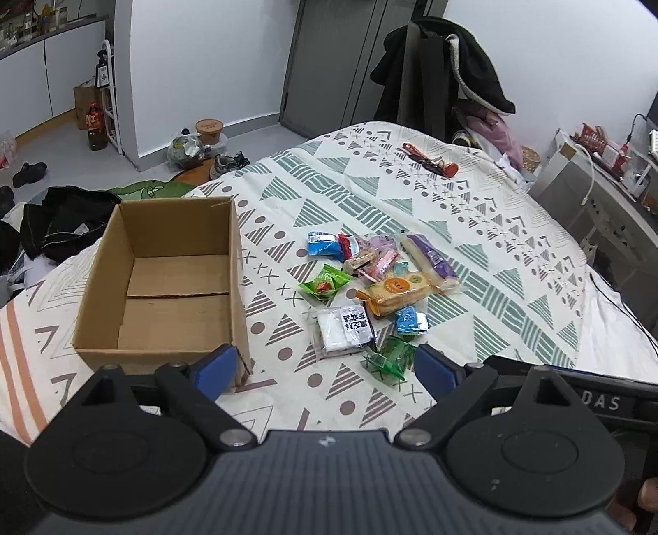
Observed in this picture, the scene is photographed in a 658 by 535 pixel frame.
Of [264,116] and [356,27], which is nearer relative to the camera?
[356,27]

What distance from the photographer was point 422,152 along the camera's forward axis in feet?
2.32

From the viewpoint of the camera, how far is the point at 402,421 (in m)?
0.29

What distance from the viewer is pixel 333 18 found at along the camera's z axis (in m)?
1.12

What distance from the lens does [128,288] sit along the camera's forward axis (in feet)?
1.08

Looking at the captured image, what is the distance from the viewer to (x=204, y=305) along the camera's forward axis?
0.34m

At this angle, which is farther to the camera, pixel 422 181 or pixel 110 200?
pixel 110 200

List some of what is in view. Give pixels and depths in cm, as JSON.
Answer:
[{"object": "bright green packet", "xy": [325, 283], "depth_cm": 37.1}, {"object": "purple-wrapped roll", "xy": [429, 264], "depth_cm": 43.0}, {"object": "cardboard box", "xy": [165, 280], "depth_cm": 35.2}, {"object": "orange biscuit pack", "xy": [396, 290], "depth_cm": 35.6}, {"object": "small blue packet", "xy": [411, 322], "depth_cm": 34.2}, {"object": "patterned bedspread", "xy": [513, 255], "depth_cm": 51.6}]

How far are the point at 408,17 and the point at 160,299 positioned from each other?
1.38 meters

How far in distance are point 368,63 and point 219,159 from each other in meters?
0.82

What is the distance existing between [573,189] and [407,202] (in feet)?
2.69

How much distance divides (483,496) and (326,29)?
1.71 metres

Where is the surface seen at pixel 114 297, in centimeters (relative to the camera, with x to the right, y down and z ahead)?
(-24.1, 2.7, 28.8)

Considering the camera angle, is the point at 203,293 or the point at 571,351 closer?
the point at 203,293

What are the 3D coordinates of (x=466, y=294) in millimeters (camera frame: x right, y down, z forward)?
(212, 31, 428)

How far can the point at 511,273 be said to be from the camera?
0.48 meters

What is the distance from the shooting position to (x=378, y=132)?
74.4cm

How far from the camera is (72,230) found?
25.13 inches
